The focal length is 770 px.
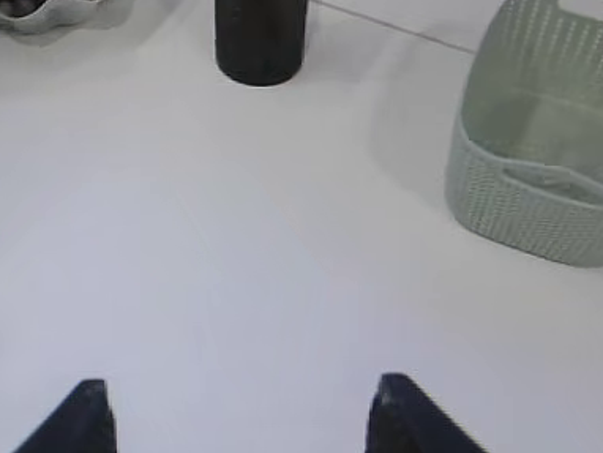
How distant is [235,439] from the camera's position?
18.78 inches

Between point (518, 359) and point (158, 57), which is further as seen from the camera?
point (158, 57)

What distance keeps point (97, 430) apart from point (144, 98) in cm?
58.8

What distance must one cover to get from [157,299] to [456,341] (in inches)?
8.17

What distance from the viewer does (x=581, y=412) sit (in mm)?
507

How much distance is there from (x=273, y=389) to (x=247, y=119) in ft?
0.820

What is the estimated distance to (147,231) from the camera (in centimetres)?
57.2

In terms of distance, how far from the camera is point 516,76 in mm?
676

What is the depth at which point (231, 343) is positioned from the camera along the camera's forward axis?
519 mm

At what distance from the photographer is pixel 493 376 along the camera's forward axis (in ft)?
1.701

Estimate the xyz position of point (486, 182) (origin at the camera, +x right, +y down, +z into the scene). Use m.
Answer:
(0.125, -0.030, 0.535)

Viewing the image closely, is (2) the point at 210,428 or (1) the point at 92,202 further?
(1) the point at 92,202

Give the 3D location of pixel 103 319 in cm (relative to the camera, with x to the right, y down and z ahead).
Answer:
(-13.6, 6.4, 52.2)

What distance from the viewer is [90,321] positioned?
1.709 ft

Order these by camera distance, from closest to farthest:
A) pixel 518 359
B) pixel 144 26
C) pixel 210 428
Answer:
pixel 210 428
pixel 518 359
pixel 144 26

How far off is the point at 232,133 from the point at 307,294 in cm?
16.7

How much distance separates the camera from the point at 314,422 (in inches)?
19.24

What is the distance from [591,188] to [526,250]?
3.46 inches

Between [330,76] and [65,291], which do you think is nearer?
[65,291]

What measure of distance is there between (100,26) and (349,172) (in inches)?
11.22

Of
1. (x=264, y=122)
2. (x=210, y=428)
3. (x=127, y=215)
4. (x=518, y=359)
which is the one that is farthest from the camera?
(x=264, y=122)

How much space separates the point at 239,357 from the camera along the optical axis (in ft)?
1.681

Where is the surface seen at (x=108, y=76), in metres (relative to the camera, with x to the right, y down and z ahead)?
(-0.170, -0.132, 0.675)
